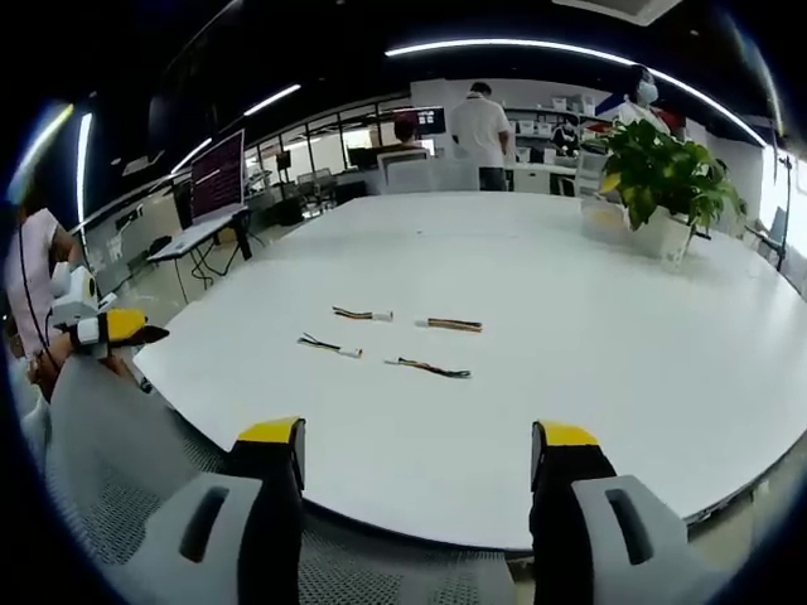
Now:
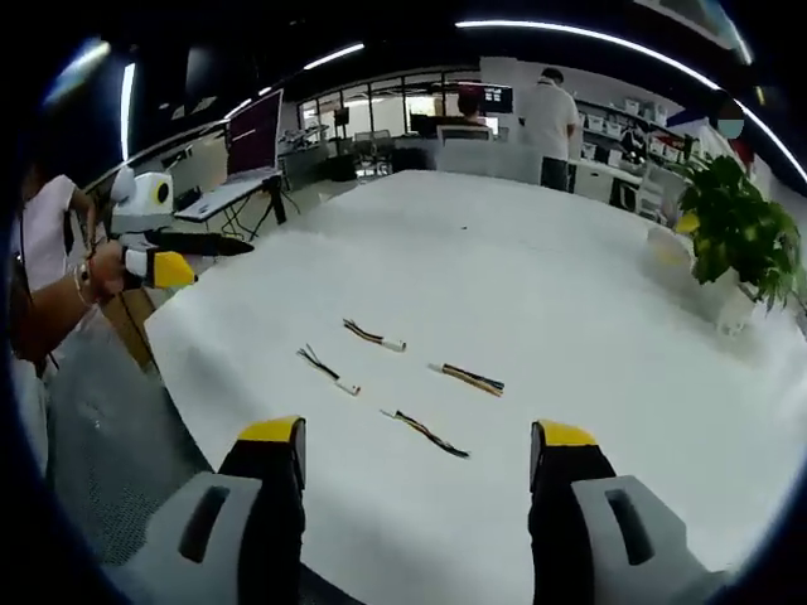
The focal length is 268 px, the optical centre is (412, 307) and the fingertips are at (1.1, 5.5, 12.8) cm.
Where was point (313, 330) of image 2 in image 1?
[306, 321]
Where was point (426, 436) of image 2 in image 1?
[428, 370]
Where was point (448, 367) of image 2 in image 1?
[432, 320]
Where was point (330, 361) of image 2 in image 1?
[329, 339]
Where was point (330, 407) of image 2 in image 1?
[338, 370]
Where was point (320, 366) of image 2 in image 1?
[321, 344]
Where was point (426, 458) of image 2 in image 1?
[430, 386]
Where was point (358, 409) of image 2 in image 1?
[363, 365]
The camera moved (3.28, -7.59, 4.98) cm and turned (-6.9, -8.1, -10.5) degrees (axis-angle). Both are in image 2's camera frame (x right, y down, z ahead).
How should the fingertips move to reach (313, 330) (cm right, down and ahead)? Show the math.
In image 1: (306, 321)
Lens distortion: small
With the camera's turn undone = (306, 321) rotated by (6.9, 8.1, 10.5) degrees = (349, 273)
Shift in y = 273 - 330 = -57 px
Pixels from centre = 273 - 307 = -34 px
Depth = (focal length × move down - pixels from centre × move ahead) / shift = (268 × (-7.59) - (-34) × 4.98) / (-57) = (-2034.12 - (-169.32)) / (-57) = -1864.8 / (-57) = 32.7 cm
Right of the camera ≈ -12.7 cm
Down from the camera ≈ 3.0 cm
From the fingertips = (right, down, depth) - fingertips = (-12.7, 3.0, 32.7) - (1.1, 5.5, 12.8) = (-13.8, -2.5, 19.9) cm
If I closed now, would that point be between the fingertips? no
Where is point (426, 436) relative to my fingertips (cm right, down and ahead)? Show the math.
In image 1: (428, 370)
Lens distortion: too large to triangulate
Estimated depth ≈ 21.5 cm
Right of the camera ≈ 1.3 cm
Down from the camera ≈ 11.3 cm
From the fingertips = (right, down, depth) - fingertips = (1.3, 11.3, 21.5) - (1.1, 5.5, 12.8) = (0.2, 5.8, 8.7) cm
If I closed now, would that point be between the fingertips? no
